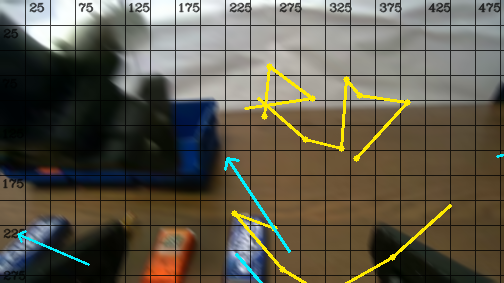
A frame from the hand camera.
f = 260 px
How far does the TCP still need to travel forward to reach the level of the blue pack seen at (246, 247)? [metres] 0.106m
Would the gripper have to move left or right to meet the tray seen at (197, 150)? left
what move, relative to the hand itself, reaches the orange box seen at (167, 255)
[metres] left by 0.088m, then down by 0.153m, then forward by 0.103m
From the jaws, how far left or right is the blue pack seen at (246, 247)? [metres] left by 0.007m
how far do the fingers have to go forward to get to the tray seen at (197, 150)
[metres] 0.230m
